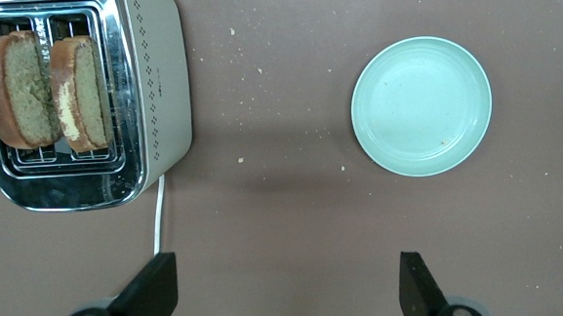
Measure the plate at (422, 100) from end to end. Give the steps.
Physical span ≈ 20.0 cm
Opposite edges: (421, 36), (421, 176)
Span in pixels = 176 − 36 = 140 px
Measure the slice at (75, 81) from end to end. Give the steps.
Physical span ≈ 9.9 cm
Opposite edges: (70, 38), (84, 151)
Span in pixels = √((84 − 70)² + (151 − 38)²) = 114 px
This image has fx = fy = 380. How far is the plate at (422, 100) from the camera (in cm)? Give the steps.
Depth = focal length × physical span ÷ span in pixels = 380 × 20.0 ÷ 140 = 54.3 cm
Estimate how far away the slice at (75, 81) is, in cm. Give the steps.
Depth = focal length × physical span ÷ span in pixels = 380 × 9.9 ÷ 114 = 33.0 cm
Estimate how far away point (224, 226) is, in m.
0.58
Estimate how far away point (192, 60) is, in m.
0.53
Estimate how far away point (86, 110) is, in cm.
32.8
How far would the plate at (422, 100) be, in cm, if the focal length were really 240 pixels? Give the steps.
Depth = focal length × physical span ÷ span in pixels = 240 × 20.0 ÷ 140 = 34.3 cm
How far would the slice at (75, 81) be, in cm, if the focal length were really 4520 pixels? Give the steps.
Depth = focal length × physical span ÷ span in pixels = 4520 × 9.9 ÷ 114 = 392.5 cm
